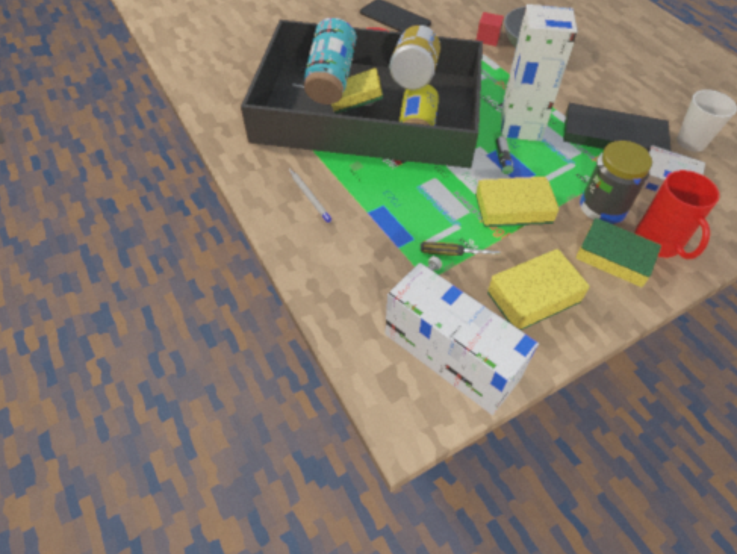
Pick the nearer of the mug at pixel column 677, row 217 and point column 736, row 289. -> the mug at pixel column 677, row 217
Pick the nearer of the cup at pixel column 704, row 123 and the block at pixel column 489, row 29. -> the cup
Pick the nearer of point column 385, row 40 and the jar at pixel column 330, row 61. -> the jar at pixel column 330, row 61
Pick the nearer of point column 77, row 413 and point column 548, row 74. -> point column 548, row 74
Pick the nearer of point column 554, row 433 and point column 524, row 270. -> point column 524, row 270
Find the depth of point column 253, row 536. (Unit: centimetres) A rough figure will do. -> 121 centimetres
